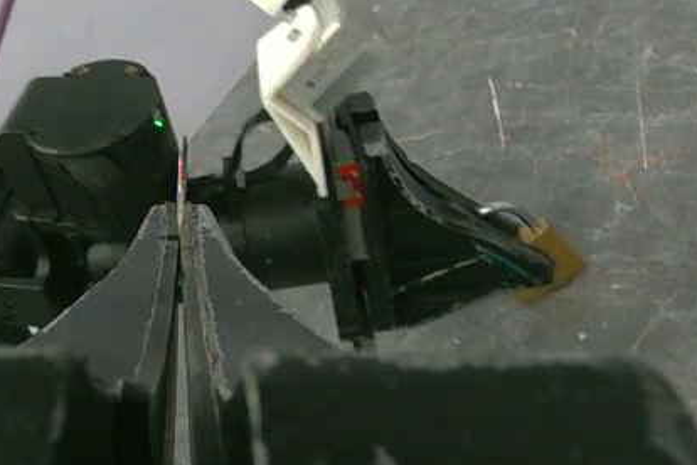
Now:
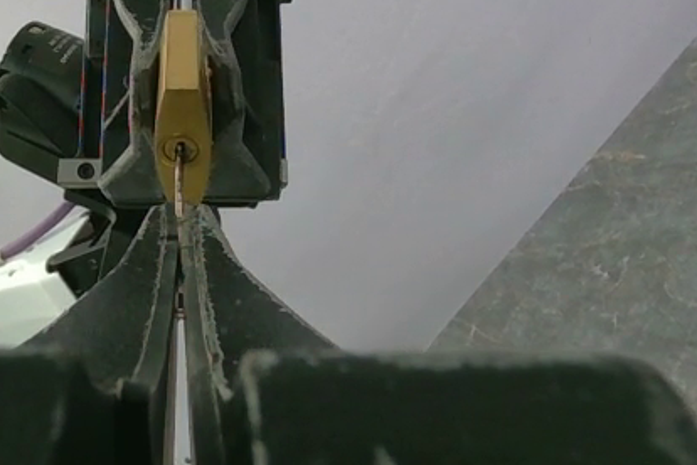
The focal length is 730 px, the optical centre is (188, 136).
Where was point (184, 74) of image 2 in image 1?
moved
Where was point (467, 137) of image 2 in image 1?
[169, 27]
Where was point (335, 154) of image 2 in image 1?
[49, 36]
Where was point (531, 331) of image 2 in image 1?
hidden
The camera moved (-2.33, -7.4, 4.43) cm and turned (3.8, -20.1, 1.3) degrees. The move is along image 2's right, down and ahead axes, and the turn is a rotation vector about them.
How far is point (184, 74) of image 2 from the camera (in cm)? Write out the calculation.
Match in image 1: it moved, so can't triangulate
Depth by eye ≈ 15.6 cm
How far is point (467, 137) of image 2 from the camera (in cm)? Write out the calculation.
Match in image 1: (169, 27)
Lens distortion: small
With the camera's turn undone = (169, 27) rotated by (-3.8, 20.1, -1.3) degrees = (431, 70)
Parallax in y = 70 - 137 = -67 px
Pixels from centre = 70 - 136 = -66 px
Depth = (focal length * move down - pixels from centre * move ahead) / parallax = (730 * (-7.4) - (-66) * 4.43) / (-67) = (-5402 - (-292.38)) / (-67) = -5109.62 / (-67) = 76.3 cm
